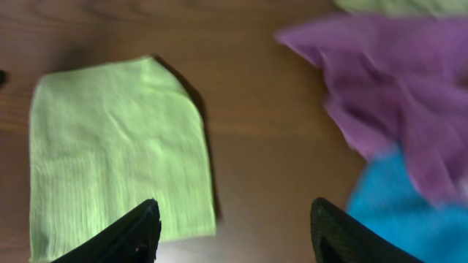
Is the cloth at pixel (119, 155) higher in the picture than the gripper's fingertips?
yes
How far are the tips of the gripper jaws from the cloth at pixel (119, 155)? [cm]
34.4 centimeters
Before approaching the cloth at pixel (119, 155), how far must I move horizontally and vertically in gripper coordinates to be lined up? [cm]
18.5 centimeters to the left, 12.7 centimeters down
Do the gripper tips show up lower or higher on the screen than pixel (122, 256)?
higher
